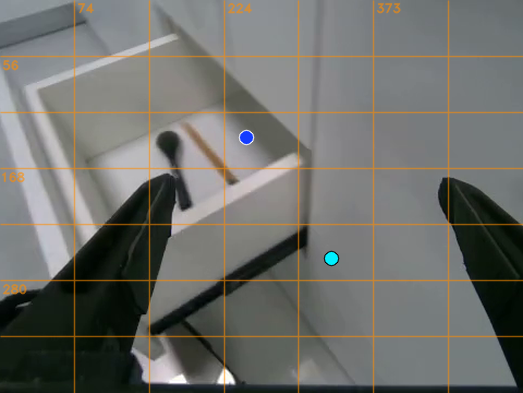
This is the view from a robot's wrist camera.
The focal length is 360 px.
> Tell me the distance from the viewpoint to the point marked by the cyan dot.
41.6 centimetres
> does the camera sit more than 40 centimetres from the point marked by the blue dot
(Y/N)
Y
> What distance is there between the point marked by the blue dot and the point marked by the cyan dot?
29.4 centimetres
